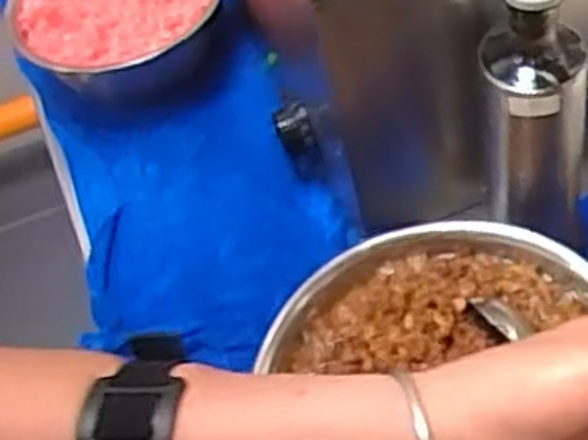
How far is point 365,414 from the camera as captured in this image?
35.3 cm

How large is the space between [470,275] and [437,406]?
9.92 inches

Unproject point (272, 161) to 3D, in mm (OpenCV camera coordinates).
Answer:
(-16, -47, 769)

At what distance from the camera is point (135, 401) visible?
1.219ft

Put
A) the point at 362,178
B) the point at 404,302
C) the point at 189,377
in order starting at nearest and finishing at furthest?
the point at 189,377, the point at 404,302, the point at 362,178

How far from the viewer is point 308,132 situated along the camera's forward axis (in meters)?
0.706

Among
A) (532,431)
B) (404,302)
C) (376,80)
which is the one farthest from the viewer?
(376,80)

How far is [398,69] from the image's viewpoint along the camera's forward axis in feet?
2.104

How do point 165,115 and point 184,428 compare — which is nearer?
point 184,428

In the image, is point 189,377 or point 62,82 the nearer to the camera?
point 189,377

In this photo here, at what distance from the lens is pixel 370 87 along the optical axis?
666 mm

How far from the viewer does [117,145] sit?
791mm

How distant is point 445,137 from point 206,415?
37.6 cm

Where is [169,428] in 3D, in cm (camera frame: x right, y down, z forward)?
(-4.4, 7.4, 36.5)

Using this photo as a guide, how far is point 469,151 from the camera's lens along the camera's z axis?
69.0 cm

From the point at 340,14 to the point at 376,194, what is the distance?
194 mm

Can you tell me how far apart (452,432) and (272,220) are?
42.4cm

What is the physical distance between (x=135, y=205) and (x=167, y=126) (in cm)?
7.1

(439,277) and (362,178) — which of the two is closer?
(439,277)

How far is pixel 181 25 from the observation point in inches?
30.05

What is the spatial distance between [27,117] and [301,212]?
3.037 feet

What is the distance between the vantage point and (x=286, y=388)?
36.9cm
